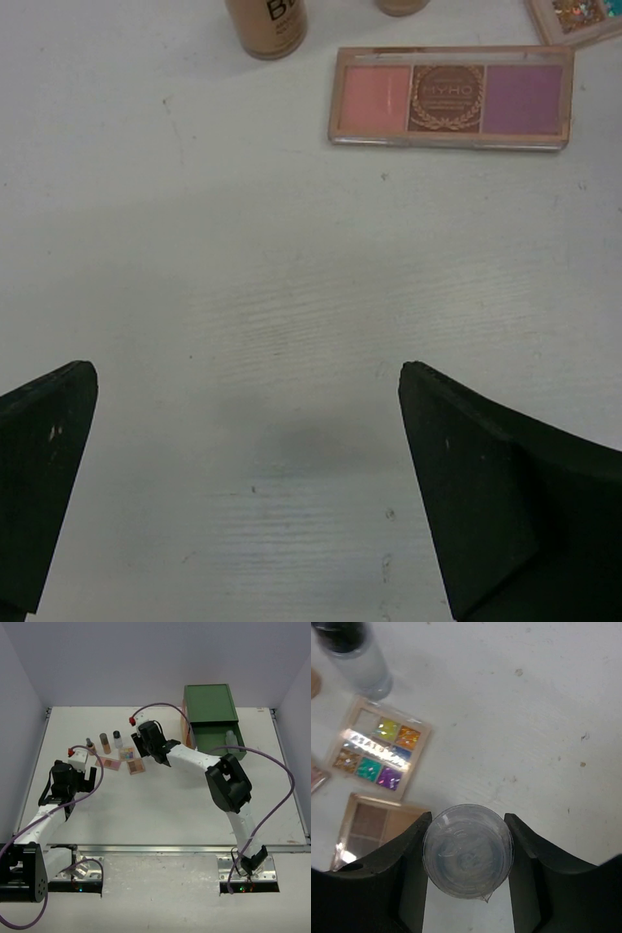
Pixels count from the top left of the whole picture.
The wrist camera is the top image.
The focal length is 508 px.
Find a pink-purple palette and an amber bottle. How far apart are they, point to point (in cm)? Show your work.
Pink-purple palette: at (450, 97), depth ≈ 23.1 cm
Amber bottle: at (265, 26), depth ≈ 23.5 cm
Offset across the image ≈ 9.2 cm
Depth offset = 23.5 − 23.1 = 0.4 cm
Total distance = √(offset across the image² + depth offset²) = √(9.2² + 0.4²) = 9.2 cm
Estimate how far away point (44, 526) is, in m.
0.117
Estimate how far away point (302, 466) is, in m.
0.229
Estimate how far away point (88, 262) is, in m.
0.267
